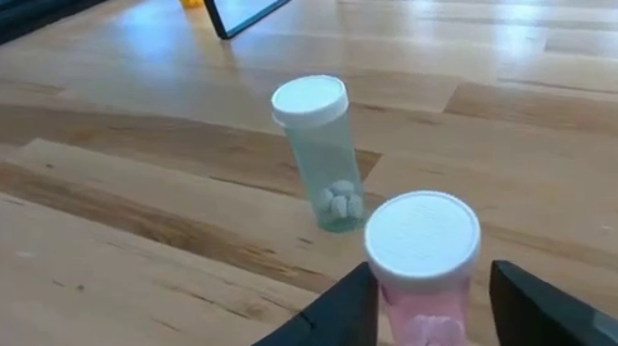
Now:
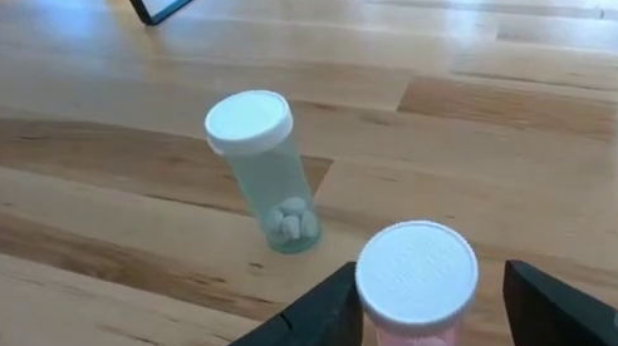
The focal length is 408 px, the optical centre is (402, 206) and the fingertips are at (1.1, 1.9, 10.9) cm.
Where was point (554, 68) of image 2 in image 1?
[602, 77]
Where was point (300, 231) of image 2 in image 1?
[347, 211]
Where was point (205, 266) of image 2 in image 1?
[259, 239]
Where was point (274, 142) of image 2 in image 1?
[331, 117]
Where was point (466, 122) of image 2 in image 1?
[510, 123]
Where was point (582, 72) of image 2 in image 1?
out of view
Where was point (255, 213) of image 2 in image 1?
[308, 191]
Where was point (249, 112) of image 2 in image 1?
[310, 91]
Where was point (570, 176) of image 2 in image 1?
[614, 175]
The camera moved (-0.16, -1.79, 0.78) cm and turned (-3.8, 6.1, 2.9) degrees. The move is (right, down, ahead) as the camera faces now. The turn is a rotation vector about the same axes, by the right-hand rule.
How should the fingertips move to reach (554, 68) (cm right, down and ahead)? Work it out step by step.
In image 1: (602, 77)
Lens distortion: small
Corrected for the turn = (602, 77) rotated by (3.8, -6.1, -2.9) degrees = (547, 44)
Parallax in y = 44 - 68 = -24 px
Pixels from centre = 44 - 206 = -162 px
Depth = (focal length · move down - pixels from centre · move ahead) / parallax = (408 · (-1.79) - (-162) · 0.78) / (-24) = (-730.32 - (-126.36)) / (-24) = -603.96 / (-24) = 25.2 cm
Right of the camera = (x - centre x) · depth / focal length = (554 - 402) · 25.2 / 408 = 9.4 cm
Down from the camera = (y - centre y) · depth / focal length = (68 - 206) · 25.2 / 408 = -8.5 cm
Offset = (right, down, depth) - fingertips = (9.4, -8.5, 25.2) - (1.1, 1.9, 10.9) = (8.3, -10.4, 14.3) cm
If I closed now, would that point be between the fingertips? no
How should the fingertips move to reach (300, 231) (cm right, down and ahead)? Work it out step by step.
In image 1: (347, 211)
Lens distortion: small
Corrected for the turn = (347, 211) rotated by (3.8, -6.1, -2.9) degrees = (302, 188)
Parallax in y = 188 - 231 = -43 px
Pixels from centre = 188 - 206 = -18 px
Depth = (focal length · move down - pixels from centre · move ahead) / parallax = (408 · (-1.79) - (-18) · 0.78) / (-43) = (-730.32 - (-14.04)) / (-43) = -716.28 / (-43) = 16.7 cm
Right of the camera = (x - centre x) · depth / focal length = (300 - 402) · 16.7 / 408 = -4.2 cm
Down from the camera = (y - centre y) · depth / focal length = (231 - 206) · 16.7 / 408 = 1.0 cm
Offset = (right, down, depth) - fingertips = (-4.2, 1.0, 16.7) - (1.1, 1.9, 10.9) = (-5.3, -0.9, 5.8) cm
If I closed now, would that point be between the fingertips? no
